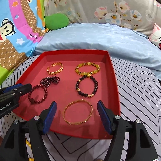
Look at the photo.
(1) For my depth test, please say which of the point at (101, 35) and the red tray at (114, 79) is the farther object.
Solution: point at (101, 35)
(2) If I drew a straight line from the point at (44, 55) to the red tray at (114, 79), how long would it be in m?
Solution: 0.264
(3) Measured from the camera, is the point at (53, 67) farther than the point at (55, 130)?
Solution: yes
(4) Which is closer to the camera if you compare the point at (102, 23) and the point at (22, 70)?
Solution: point at (22, 70)
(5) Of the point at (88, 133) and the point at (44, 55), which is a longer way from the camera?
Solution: point at (44, 55)
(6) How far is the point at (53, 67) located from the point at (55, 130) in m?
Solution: 0.211
